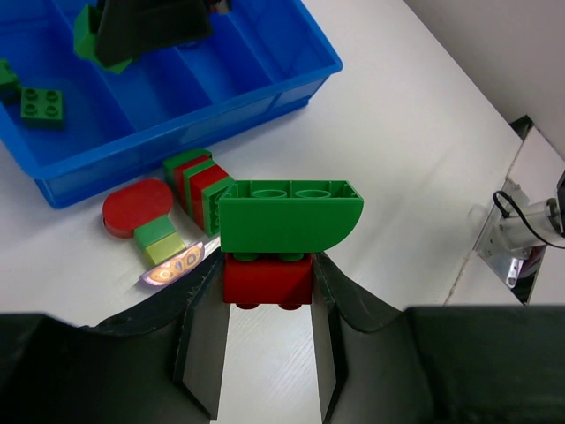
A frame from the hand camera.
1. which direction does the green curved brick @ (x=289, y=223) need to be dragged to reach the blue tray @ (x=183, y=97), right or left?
Left.
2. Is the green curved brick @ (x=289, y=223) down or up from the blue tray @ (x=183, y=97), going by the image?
Down.
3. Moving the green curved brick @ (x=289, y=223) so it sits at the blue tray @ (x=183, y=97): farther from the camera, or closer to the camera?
Farther.
